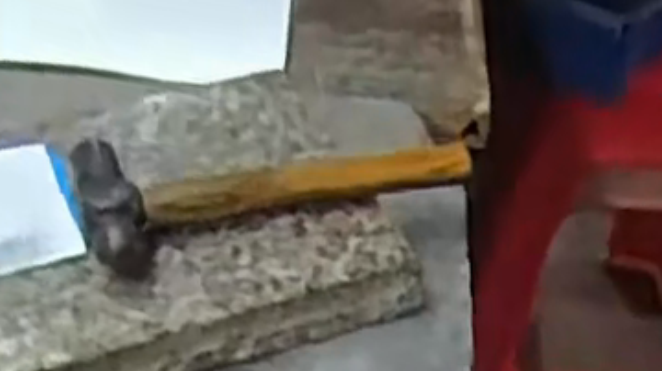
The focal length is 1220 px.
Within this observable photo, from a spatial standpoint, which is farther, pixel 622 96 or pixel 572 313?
pixel 572 313

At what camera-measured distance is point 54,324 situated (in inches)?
16.98

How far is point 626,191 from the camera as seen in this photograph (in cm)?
92.4

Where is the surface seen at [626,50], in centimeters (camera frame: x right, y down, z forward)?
(19.8, -9.1, 84.3)

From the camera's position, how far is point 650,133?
0.889 meters

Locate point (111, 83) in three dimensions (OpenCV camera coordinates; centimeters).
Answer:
(-10.6, -4.9, 58.6)

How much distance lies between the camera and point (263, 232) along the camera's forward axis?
0.467 metres

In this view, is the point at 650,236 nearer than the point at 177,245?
No

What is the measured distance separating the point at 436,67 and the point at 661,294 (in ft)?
2.759

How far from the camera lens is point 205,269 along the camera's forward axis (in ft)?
1.491

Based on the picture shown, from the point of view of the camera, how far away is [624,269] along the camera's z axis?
1.338 metres

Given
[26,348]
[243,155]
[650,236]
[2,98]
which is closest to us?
[26,348]

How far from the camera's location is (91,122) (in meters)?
0.511

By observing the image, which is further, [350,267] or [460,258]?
[460,258]

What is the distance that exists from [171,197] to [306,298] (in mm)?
63

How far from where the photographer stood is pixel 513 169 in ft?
2.799

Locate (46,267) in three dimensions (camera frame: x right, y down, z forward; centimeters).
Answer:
(-10.6, 3.1, 45.0)

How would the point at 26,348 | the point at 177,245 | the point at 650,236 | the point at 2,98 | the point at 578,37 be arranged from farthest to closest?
the point at 650,236 → the point at 578,37 → the point at 2,98 → the point at 177,245 → the point at 26,348

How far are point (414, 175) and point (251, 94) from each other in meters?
0.093

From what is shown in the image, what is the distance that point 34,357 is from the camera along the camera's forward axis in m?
0.411

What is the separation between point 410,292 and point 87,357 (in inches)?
4.96

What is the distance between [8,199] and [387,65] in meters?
0.217

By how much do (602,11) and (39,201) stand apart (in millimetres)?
471
